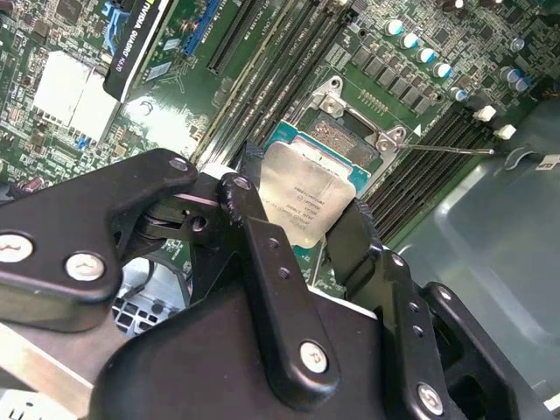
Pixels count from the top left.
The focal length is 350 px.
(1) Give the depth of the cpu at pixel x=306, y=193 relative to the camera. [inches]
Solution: Looks like 5.9 inches.
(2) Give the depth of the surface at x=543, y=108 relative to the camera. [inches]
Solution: Looks like 8.8 inches.
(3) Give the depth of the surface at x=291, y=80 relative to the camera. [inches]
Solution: Looks like 8.7 inches.
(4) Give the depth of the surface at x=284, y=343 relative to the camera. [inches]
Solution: Looks like 2.5 inches.
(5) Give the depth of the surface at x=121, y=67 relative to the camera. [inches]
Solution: Looks like 6.0 inches.
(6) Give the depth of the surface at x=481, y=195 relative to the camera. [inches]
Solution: Looks like 9.4 inches.
